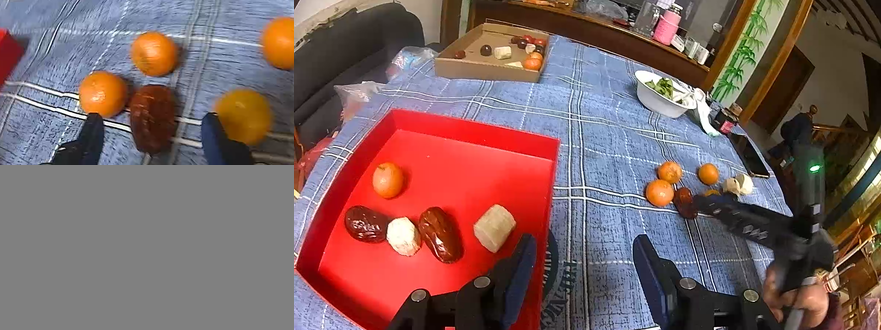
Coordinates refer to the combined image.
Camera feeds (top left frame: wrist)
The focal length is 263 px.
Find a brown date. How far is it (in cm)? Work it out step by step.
Location: (152, 122)
Edge pixels: (154, 84), (154, 155)
Size in pixels = 155 - 84 = 71 px
True size ≈ 4.3 cm
Distance from the camera = focal length · true size / size in pixels = 263 · 4.3 / 71 = 15.9 cm
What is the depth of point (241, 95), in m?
0.135
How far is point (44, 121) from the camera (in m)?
0.191
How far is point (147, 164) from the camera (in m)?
0.149
